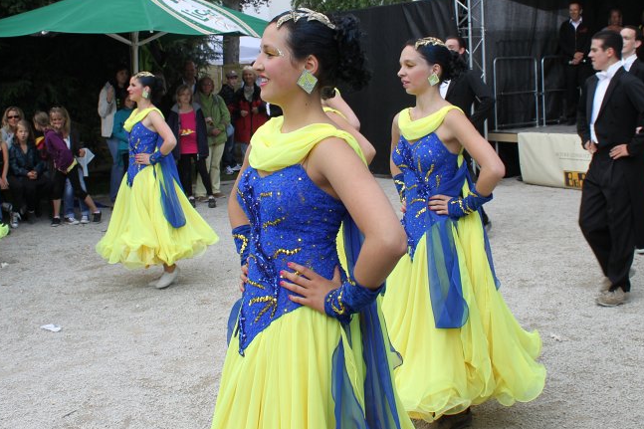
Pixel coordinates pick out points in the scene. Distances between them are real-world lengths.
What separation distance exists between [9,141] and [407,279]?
8.35m

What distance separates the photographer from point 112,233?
7430 mm

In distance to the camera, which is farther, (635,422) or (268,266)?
(635,422)

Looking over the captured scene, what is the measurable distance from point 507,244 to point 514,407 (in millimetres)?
4275

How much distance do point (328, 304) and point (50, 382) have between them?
11.1 feet

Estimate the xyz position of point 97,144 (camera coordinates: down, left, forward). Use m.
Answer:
(-1.19, 3.85, 14.32)

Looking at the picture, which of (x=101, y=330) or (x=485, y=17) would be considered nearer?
(x=101, y=330)

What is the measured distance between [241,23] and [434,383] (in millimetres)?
8637

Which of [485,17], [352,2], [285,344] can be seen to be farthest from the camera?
[352,2]

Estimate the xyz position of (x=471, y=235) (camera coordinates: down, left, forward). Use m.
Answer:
(0.11, -0.77, 4.37)

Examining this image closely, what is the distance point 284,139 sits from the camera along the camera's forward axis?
2.47m

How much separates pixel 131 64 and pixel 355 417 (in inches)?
442

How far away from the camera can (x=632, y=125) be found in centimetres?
627

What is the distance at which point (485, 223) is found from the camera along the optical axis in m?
8.52

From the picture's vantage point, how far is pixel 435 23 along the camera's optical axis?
13.0 meters

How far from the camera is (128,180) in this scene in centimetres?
749

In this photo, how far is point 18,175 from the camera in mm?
11161

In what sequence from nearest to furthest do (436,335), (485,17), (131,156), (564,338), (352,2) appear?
(436,335)
(564,338)
(131,156)
(485,17)
(352,2)

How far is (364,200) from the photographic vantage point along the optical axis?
2296 mm

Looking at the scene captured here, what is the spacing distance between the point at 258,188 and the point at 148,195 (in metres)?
5.00

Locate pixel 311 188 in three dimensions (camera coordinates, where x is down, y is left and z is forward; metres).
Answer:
(-0.08, 0.03, 2.44)

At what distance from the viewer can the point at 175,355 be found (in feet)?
18.4

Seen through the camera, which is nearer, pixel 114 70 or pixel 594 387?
pixel 594 387
